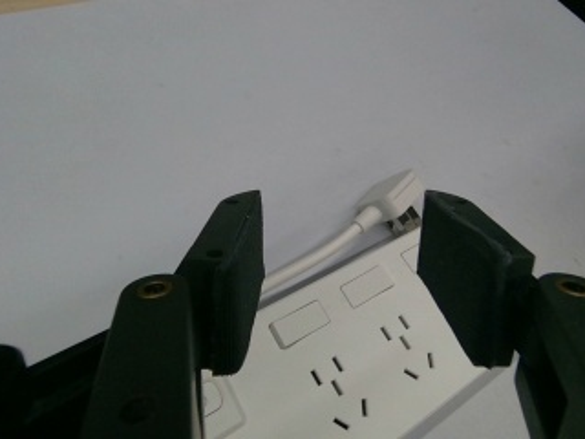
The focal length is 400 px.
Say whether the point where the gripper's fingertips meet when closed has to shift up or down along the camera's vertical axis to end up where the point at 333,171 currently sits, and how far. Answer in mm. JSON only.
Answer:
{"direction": "up", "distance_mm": 37}

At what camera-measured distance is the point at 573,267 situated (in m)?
0.271

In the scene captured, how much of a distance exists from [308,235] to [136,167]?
0.392 ft

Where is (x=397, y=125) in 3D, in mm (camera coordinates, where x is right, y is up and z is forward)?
(85, 76, 314)

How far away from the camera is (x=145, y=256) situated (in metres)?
0.236

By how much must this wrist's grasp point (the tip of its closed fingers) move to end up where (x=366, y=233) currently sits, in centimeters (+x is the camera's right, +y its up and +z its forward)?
(3.3, -0.7, 15.1)

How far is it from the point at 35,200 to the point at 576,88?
47.1 centimetres

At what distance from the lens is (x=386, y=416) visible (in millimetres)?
186

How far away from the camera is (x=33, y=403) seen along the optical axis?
0.066m

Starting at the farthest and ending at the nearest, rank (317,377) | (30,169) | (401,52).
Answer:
(401,52) > (30,169) > (317,377)

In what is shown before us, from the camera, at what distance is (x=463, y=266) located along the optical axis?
0.087m

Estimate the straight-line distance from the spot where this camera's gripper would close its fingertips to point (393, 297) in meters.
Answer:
0.119

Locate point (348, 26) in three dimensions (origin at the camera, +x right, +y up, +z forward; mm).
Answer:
(52, 180, 366)

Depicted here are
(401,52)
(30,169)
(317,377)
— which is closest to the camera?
(317,377)

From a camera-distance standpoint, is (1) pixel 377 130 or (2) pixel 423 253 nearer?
(2) pixel 423 253

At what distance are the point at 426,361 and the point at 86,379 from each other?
173 millimetres

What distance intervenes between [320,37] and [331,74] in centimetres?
4.6

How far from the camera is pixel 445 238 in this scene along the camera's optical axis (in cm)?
9.5

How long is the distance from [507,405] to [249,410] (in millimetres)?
149

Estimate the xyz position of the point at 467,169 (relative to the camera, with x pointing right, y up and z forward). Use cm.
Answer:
(13.7, 3.9, 30.2)

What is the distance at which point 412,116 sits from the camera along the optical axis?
0.321 meters

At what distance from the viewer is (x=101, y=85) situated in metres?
0.291

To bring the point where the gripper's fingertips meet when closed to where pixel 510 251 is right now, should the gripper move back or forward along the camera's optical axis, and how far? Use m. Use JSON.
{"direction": "back", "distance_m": 0.036}

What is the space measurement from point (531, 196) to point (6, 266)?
0.352m

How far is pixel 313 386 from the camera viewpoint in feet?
0.619

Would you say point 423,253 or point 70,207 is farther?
point 70,207
